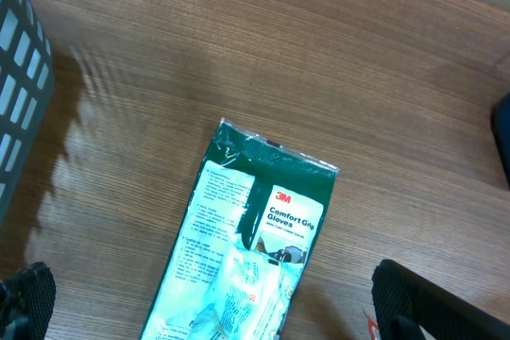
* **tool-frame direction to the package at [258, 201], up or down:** Down
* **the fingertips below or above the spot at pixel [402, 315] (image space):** Above
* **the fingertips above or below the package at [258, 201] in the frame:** Below
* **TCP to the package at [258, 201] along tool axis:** 0.19 m
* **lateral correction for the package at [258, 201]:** Right
